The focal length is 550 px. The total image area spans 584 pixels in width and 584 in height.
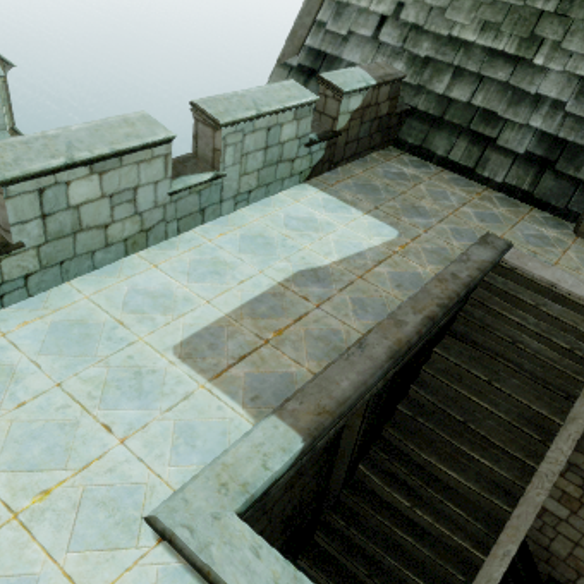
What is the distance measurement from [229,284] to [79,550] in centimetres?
393

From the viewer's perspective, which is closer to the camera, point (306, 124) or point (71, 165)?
point (71, 165)

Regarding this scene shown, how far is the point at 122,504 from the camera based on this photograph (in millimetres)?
5045

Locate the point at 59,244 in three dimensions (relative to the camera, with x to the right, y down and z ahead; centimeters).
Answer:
(-287, -59, 703)

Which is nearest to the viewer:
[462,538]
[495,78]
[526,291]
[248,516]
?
[248,516]

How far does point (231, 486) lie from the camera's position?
519 centimetres

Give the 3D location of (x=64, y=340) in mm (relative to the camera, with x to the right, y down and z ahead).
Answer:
(-2614, 561, 6557)

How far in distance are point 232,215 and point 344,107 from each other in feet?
10.7

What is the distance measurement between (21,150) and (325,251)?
4.41m

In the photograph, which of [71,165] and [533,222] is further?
[533,222]

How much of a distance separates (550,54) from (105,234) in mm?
9776

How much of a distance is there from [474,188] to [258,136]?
5161mm

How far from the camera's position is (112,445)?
551cm

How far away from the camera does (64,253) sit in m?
7.15

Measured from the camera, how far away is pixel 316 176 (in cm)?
1092

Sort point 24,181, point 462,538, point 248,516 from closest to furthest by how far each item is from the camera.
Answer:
point 248,516
point 24,181
point 462,538

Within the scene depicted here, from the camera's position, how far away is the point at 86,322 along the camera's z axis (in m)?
6.85

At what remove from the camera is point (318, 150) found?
34.6ft

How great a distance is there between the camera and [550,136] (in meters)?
11.1

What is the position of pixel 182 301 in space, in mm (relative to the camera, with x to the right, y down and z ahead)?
(-1421, 119, 7379)

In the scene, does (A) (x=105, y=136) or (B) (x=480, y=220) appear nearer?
(A) (x=105, y=136)

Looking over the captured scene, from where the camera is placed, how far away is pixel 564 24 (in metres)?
11.2

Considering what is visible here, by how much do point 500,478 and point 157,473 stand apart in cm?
536
